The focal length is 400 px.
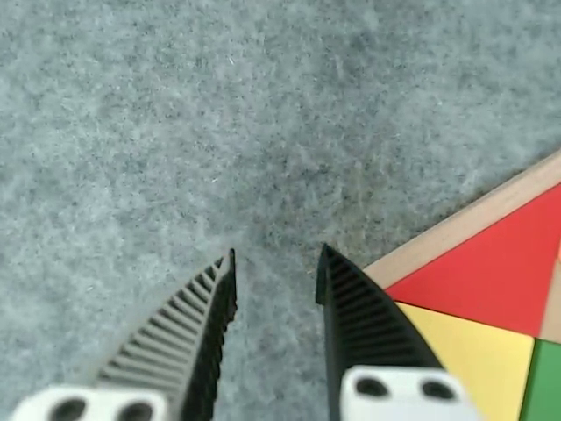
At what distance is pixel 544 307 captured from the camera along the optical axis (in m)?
0.144

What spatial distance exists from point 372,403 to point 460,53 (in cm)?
14.5

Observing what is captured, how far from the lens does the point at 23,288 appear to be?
0.474ft

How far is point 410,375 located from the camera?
76 mm

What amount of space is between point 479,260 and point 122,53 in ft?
0.497

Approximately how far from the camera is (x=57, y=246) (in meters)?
0.146

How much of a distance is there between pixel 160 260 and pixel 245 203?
0.126 feet

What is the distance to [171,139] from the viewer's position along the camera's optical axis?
0.152 meters

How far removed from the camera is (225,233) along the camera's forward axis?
5.99 inches

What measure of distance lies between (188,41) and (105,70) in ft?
0.107

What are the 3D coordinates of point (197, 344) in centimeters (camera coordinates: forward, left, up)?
(8.9, 1.6, -3.1)

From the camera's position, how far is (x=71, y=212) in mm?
147

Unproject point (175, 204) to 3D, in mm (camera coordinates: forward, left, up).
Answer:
(151, 36, 1)

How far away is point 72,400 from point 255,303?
0.087 metres

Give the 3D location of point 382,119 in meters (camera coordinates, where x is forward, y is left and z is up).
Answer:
(0.160, -0.045, 0.035)

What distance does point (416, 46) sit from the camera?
0.161 meters

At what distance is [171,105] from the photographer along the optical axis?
0.153 m

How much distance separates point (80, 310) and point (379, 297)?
4.22 inches
